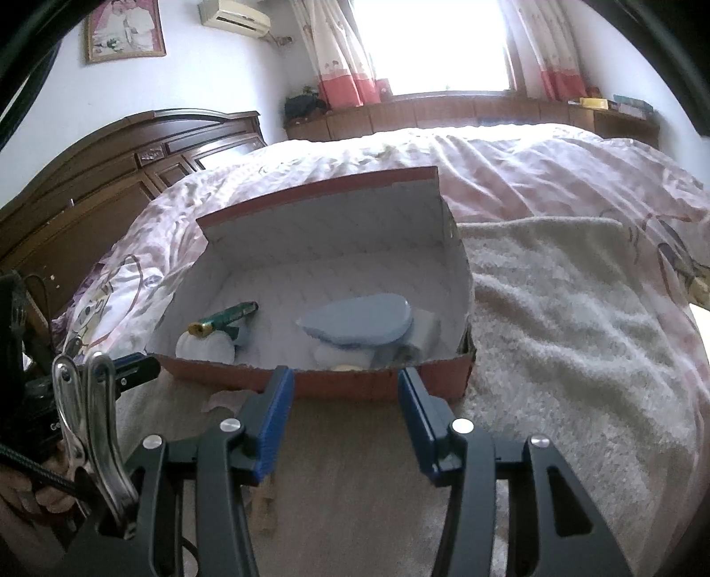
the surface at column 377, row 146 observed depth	0.535 metres.
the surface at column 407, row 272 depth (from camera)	0.251 metres.
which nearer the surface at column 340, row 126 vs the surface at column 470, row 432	The surface at column 470, row 432.
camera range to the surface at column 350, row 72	1.815 metres.
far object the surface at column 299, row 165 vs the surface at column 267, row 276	The surface at column 299, row 165.
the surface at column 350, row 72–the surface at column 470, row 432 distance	2.770 metres.
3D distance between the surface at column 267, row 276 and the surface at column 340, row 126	2.271 metres.
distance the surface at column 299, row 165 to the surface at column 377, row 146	0.205 metres.
